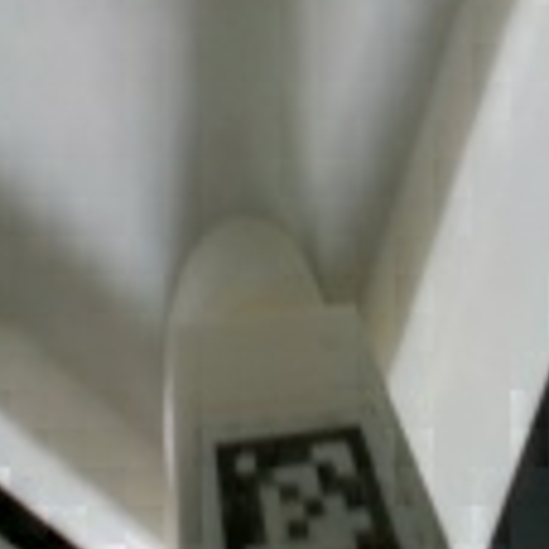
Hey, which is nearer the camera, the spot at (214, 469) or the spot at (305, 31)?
Should be the spot at (214, 469).
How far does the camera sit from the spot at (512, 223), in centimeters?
Around 13.3 cm.
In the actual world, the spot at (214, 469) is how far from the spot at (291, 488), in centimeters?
Best guess: 0.9 cm.
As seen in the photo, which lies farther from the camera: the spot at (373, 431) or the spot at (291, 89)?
It's the spot at (291, 89).
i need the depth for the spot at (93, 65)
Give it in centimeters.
Roughly 14.4 cm.
